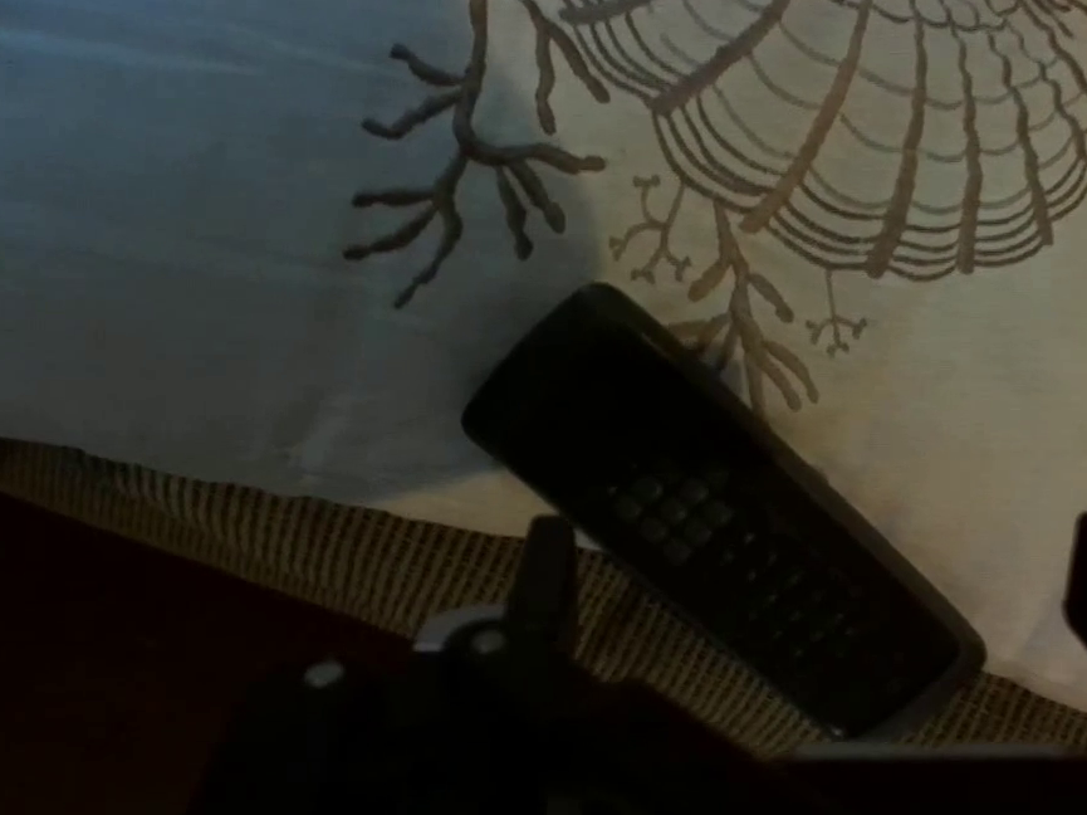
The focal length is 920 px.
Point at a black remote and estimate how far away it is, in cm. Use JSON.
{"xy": [612, 421], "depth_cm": 22.8}
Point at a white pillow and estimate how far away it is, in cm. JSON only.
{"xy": [121, 302], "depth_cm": 21.8}
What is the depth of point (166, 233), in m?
0.22
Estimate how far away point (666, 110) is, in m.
0.24
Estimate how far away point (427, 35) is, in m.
0.23
